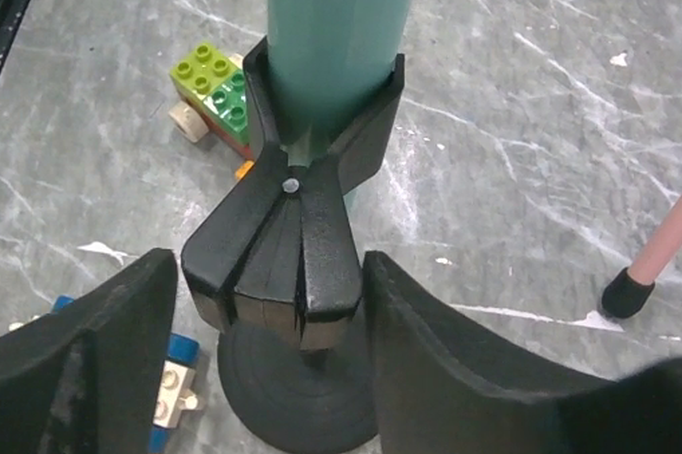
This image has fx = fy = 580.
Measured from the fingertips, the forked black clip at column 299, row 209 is 23 mm away.
